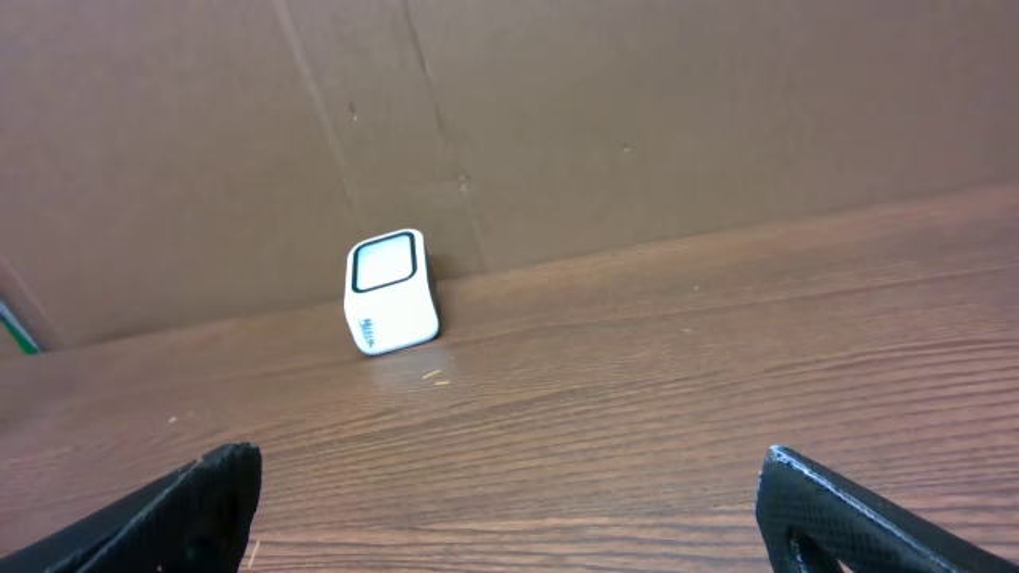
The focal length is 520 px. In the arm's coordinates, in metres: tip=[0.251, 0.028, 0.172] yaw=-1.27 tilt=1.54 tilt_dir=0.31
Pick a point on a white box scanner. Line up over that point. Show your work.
White box scanner: pixel (390, 303)
Where the gripper would land: below the image
Error right in the image ≈ -0.161 m
Error up in the image ≈ 0.392 m
Image right, in the arm's axes = (cos(yaw), sin(yaw)) = (cos(-1.27), sin(-1.27)) = (0.296, -0.955)
Image up, in the arm's axes = (-sin(yaw), cos(yaw)) = (0.955, 0.296)
Move = error right × image right + error up × image up = -0.161 × (0.296, -0.955) + 0.392 × (0.955, 0.296) = (0.327, 0.270) m
New position = tip + move = (0.251, 0.028) + (0.327, 0.270) = (0.578, 0.298) m
Distance to move = √(0.327² + 0.270²) = 0.424 m
Already lined up (within 0.02 m)? 0.424 ≥ 0.02, so no
